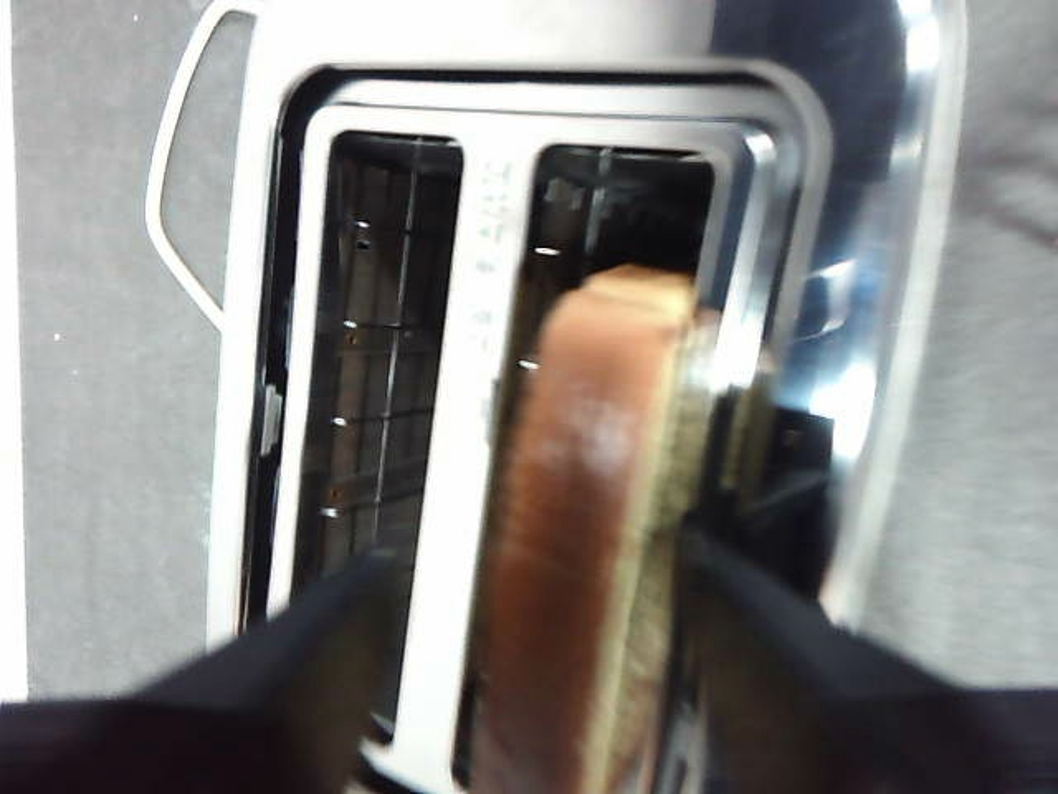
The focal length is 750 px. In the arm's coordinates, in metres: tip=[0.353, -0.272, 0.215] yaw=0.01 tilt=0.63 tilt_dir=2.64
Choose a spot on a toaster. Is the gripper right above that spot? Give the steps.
Toaster: at (447, 161)
Going straight down, the gripper lands at: (567, 538)
Offset right in the image ≈ -0.042 m
Offset up in the image ≈ 0.078 m
Image right, in the arm's axes = (cos(yaw), sin(yaw)) = (cos(0.01), sin(0.01)) = (1.000, 0.010)
Image up, in the arm's axes = (-sin(yaw), cos(yaw)) = (-0.010, 1.000)
Move = offset right * image right + offset up * image up = -0.042 * (1.000, 0.010) + 0.078 * (-0.010, 1.000) = (-0.043, 0.078) m
Goal = tip + move = (0.353, -0.272) + (-0.043, 0.078) = (0.310, -0.194) m
Distance to move = sqrt((-0.043)^2 + 0.078^2) = 0.089 m
Lined up (within 0.02 m)? 0.089 >= 0.02, so no
